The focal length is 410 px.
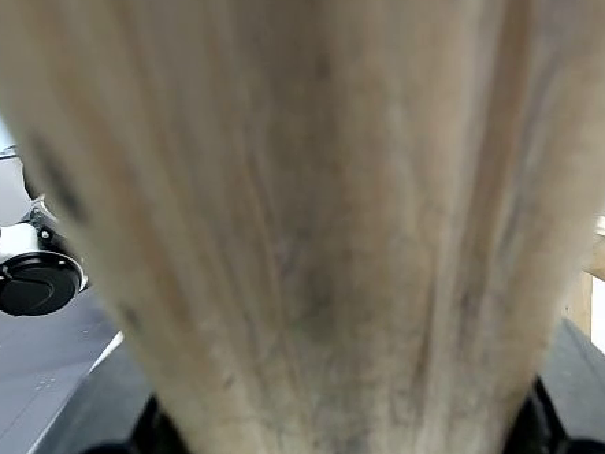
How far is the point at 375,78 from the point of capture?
0.077 metres

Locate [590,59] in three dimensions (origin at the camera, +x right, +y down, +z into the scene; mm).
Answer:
(52, -31, 71)

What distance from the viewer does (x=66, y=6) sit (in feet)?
0.267

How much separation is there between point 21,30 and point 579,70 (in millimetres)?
105

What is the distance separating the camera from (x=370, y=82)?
7.7cm

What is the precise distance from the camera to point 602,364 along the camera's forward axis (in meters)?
0.076

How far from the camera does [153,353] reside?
0.073 metres

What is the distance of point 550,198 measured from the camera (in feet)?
0.269

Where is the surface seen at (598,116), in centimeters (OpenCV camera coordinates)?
(5.6, -2.1, 7.4)

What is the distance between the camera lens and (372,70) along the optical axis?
77mm

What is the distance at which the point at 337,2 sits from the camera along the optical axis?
0.078 metres

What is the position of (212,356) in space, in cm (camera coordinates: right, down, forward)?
(-1.7, 2.5, 8.4)

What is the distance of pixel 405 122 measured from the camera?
79 millimetres

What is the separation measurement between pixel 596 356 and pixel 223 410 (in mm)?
73
